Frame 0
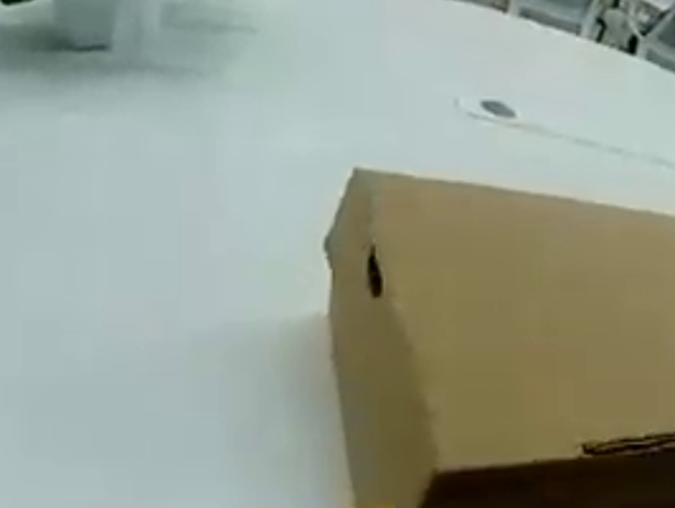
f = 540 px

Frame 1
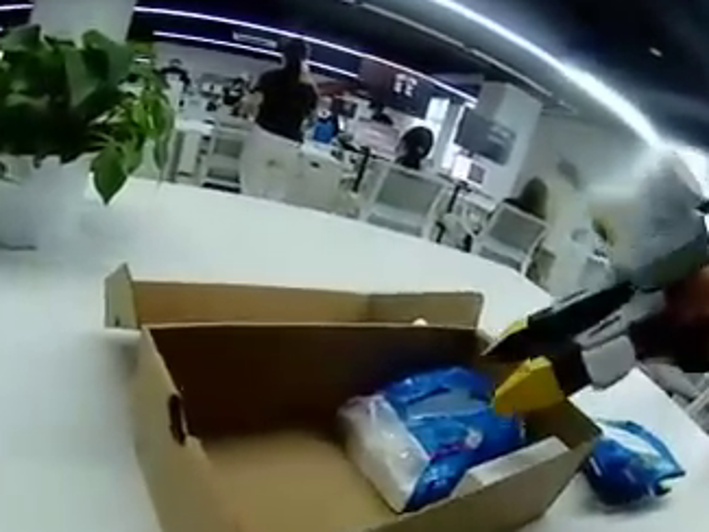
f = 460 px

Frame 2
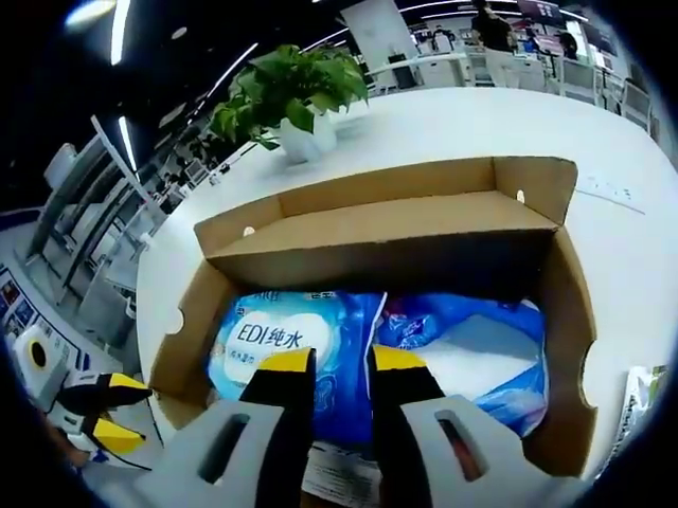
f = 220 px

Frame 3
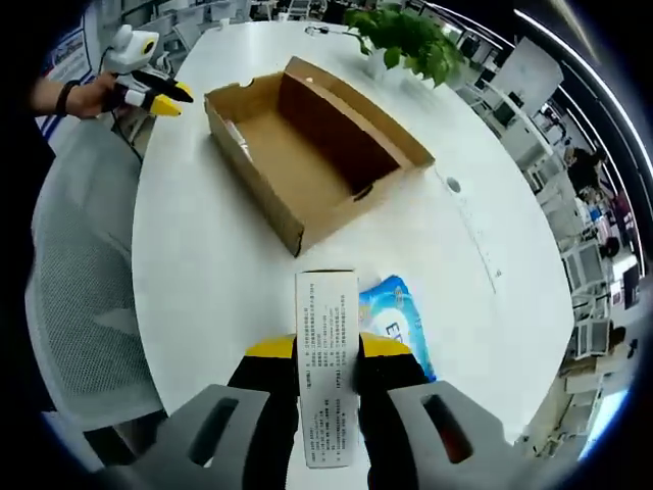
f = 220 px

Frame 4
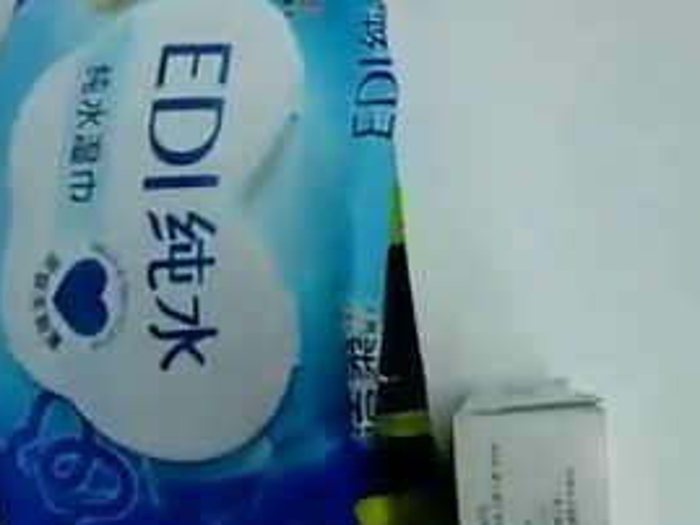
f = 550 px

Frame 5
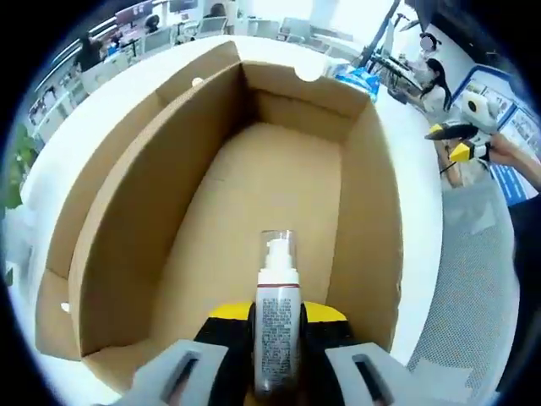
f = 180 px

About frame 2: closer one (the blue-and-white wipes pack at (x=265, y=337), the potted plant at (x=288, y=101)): the blue-and-white wipes pack
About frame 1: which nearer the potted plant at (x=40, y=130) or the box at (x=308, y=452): the box
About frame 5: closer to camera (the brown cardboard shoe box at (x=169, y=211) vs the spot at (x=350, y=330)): the spot at (x=350, y=330)
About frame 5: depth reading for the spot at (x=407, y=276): 17.3 centimetres
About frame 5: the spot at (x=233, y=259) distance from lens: 14.8 centimetres
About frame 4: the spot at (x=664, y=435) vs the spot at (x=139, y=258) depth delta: 2.6 centimetres
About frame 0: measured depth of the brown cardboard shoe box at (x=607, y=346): 14.3 centimetres
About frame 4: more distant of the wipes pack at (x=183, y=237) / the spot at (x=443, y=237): the spot at (x=443, y=237)
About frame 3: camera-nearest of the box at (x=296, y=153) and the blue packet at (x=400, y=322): the blue packet
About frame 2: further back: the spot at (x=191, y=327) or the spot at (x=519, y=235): the spot at (x=191, y=327)
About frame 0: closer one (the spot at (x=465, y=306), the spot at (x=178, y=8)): the spot at (x=465, y=306)
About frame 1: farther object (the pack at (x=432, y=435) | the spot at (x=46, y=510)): the pack at (x=432, y=435)
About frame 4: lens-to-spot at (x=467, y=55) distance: 16.6 centimetres
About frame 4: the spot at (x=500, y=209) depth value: 15.7 centimetres
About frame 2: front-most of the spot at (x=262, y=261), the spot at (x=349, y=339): the spot at (x=349, y=339)
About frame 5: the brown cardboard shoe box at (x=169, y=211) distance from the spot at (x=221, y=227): 5.0 centimetres
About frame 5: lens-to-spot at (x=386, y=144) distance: 10.9 centimetres
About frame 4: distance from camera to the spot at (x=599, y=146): 15.8 centimetres
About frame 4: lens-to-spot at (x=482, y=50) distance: 16.6 centimetres
